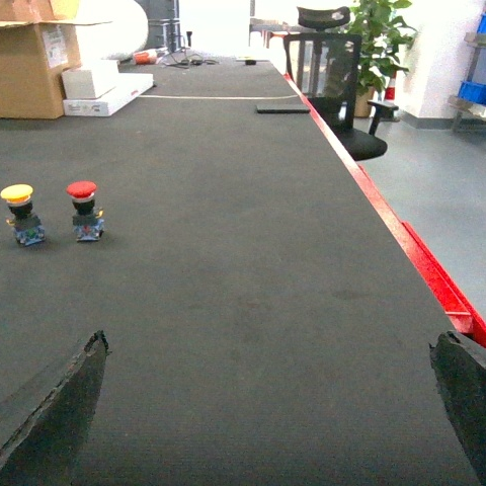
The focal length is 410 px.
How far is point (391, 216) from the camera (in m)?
0.664
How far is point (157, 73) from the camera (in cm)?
196.8
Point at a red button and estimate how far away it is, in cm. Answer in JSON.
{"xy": [79, 189], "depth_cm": 53.4}
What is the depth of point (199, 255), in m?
0.546
